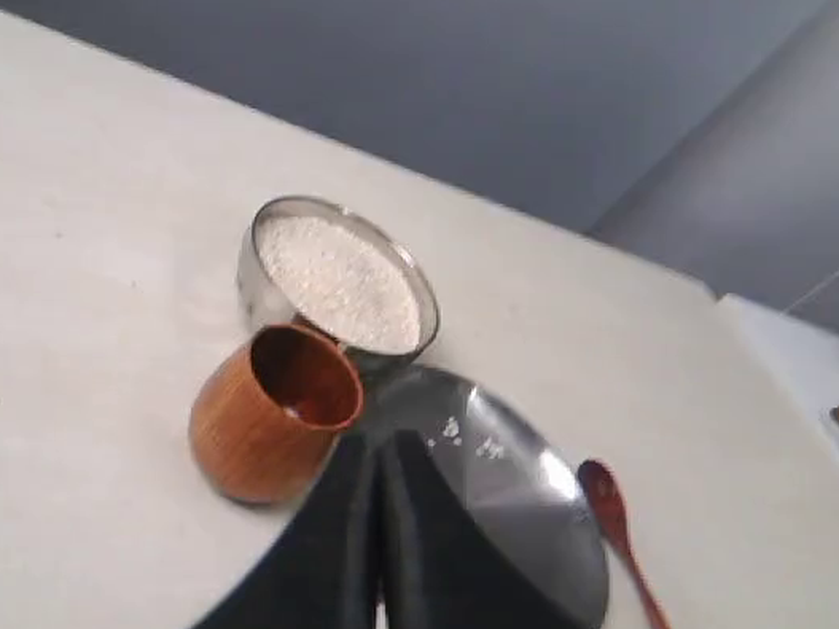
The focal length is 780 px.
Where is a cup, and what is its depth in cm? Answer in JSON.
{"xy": [273, 411], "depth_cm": 35.9}
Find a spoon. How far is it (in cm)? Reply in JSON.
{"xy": [626, 548], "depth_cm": 56.4}
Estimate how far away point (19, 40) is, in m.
0.581
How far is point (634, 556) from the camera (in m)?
0.564
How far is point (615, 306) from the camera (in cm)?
87.6
